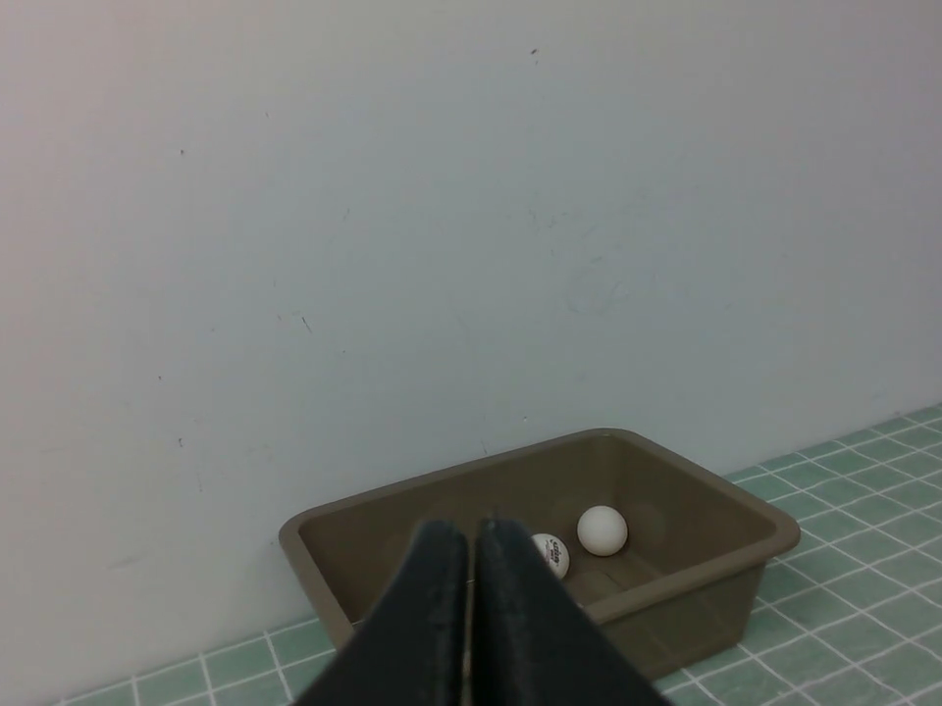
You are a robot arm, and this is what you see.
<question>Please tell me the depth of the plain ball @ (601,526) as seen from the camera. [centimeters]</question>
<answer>71.6 cm.</answer>
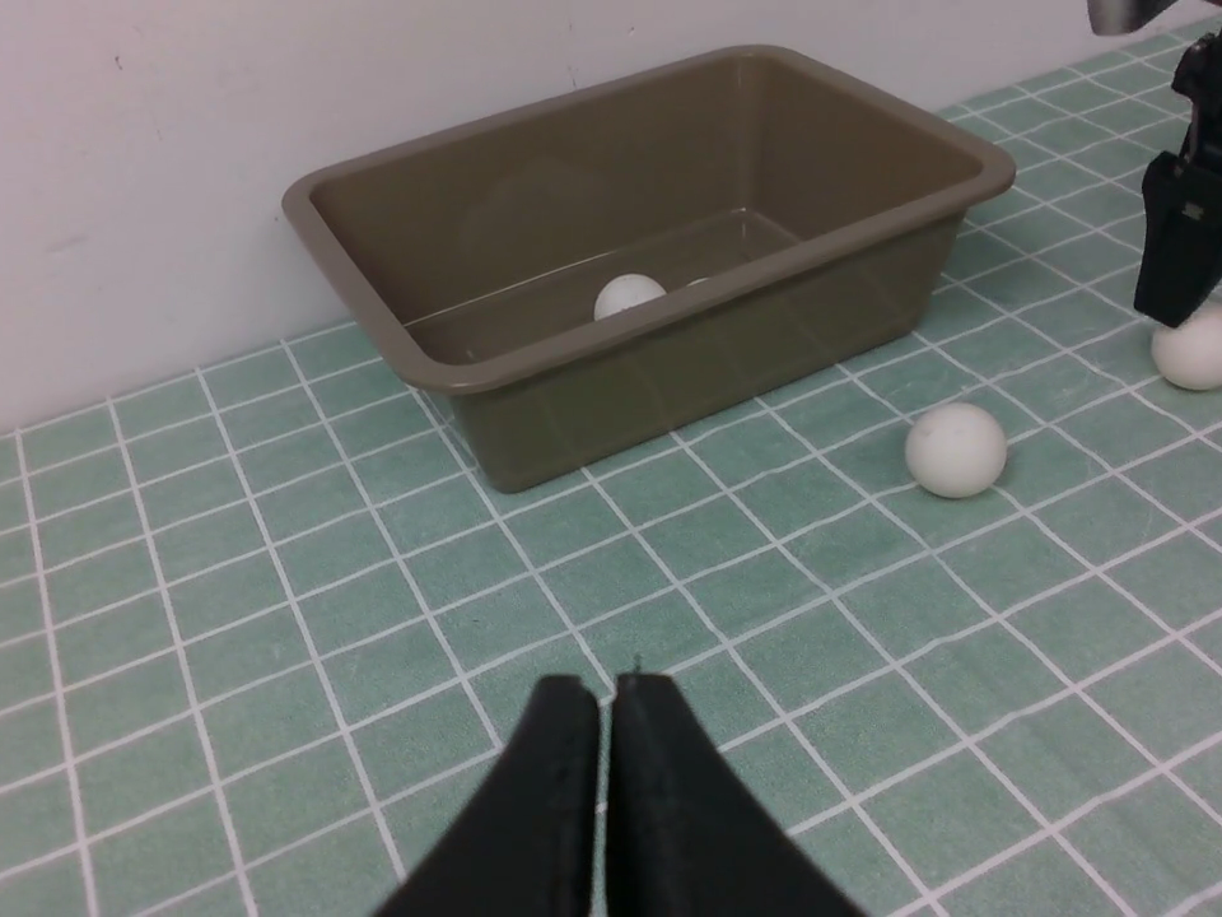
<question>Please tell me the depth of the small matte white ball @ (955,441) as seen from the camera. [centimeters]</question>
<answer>47.6 cm.</answer>
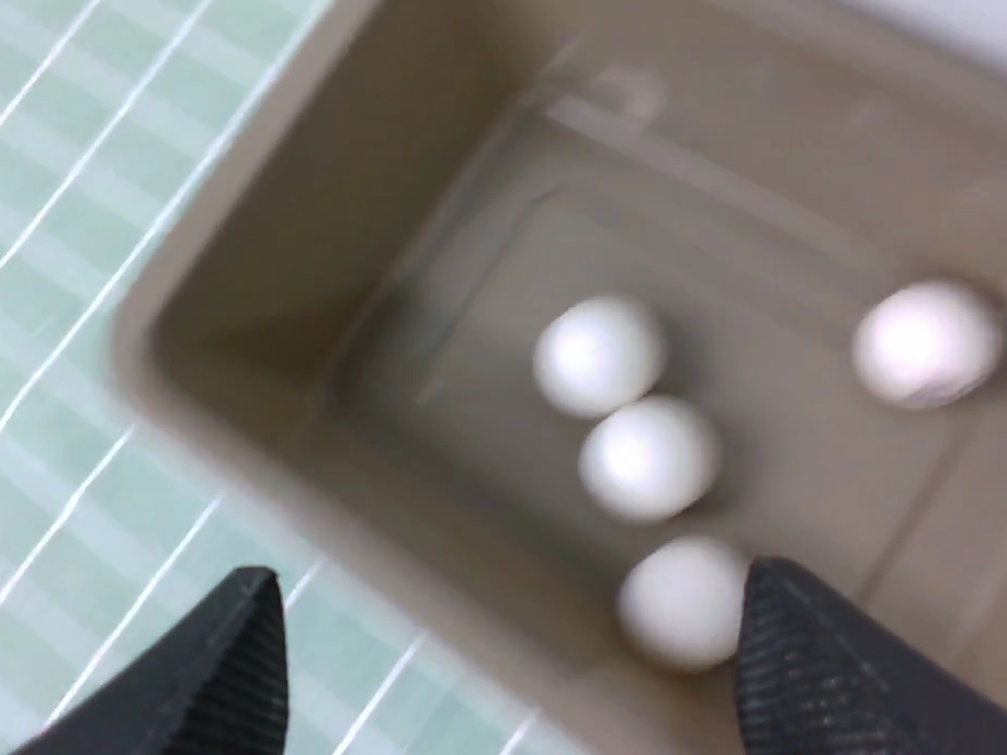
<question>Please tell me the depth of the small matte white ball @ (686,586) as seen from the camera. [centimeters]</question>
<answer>31.8 cm.</answer>
